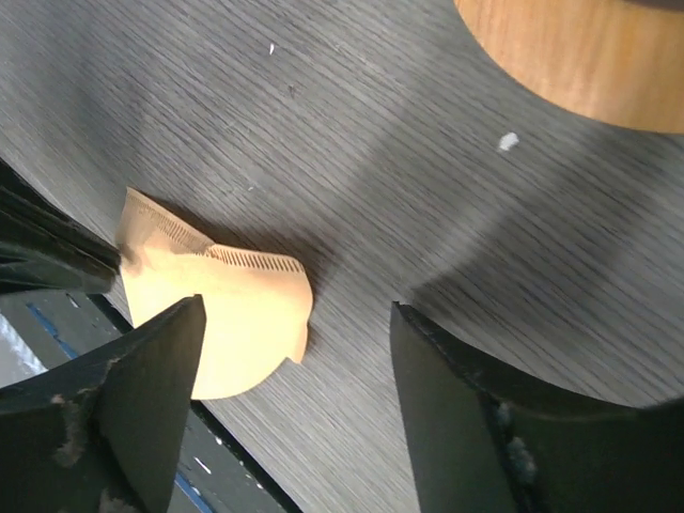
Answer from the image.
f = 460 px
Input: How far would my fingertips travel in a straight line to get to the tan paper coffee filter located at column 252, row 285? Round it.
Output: 4 cm.
